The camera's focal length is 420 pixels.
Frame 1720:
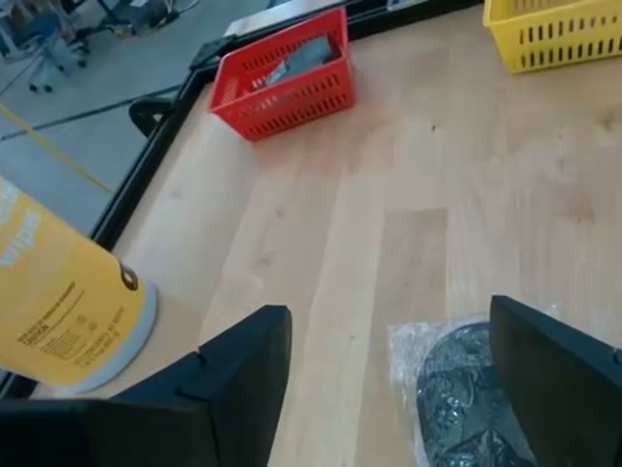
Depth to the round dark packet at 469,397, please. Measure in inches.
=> 8.5 in
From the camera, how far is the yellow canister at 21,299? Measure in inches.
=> 10.9 in
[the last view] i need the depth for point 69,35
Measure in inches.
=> 169.2 in
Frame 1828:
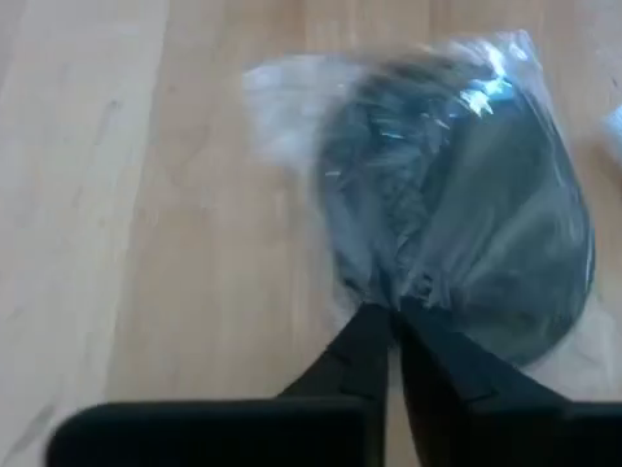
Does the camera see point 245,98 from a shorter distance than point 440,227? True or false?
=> False
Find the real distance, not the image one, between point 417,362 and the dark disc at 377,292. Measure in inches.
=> 1.2 in
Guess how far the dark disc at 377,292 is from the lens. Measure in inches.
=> 4.3 in
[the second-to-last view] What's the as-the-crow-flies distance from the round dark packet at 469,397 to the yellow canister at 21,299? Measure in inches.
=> 10.9 in
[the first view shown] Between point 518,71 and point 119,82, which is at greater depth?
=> Point 119,82
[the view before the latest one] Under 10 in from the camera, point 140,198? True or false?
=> False
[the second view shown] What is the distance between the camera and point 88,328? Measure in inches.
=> 4.5 in
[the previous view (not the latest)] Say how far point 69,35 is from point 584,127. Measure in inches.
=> 200.3 in
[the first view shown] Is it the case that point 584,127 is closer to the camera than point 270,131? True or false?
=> True
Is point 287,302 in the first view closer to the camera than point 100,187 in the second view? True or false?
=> False
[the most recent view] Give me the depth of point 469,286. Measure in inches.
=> 4.3 in
